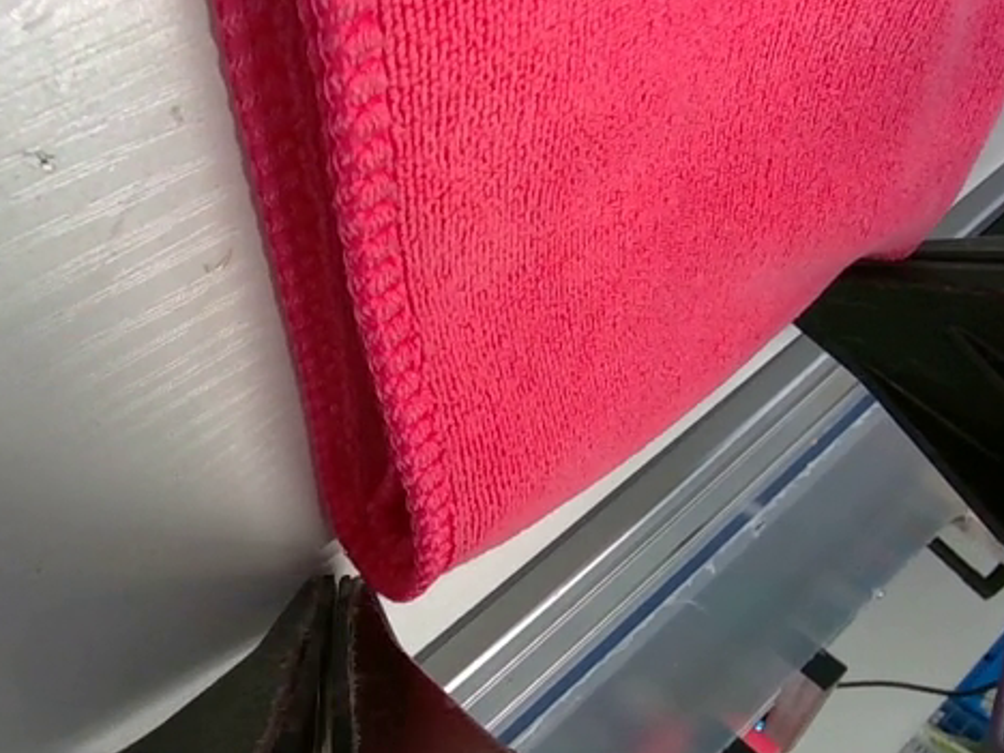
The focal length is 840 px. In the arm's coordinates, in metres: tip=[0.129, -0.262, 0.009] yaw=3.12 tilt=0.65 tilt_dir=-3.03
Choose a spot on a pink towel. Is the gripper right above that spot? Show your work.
Pink towel: pixel (565, 159)
Going straight down, the gripper lands at: (334, 577)
Offset right in the picture ≈ 0.029 m
Offset up in the picture ≈ 0.075 m
Picture right, in the arm's axes = (cos(yaw), sin(yaw)) = (cos(3.12), sin(3.12)) = (-1.000, 0.022)
Picture up, in the arm's axes = (-sin(yaw), cos(yaw)) = (-0.022, -1.000)
Move = offset right * picture right + offset up * picture up = 0.029 * (-1.000, 0.022) + 0.075 * (-0.022, -1.000) = (-0.031, -0.074) m
Target = tip + move = (0.129, -0.262) + (-0.031, -0.074) = (0.098, -0.336) m
Length of the move = sqrt((-0.031)^2 + (-0.074)^2) = 0.080 m
Lined up (within 0.02 m)? 0.080 >= 0.02, so no
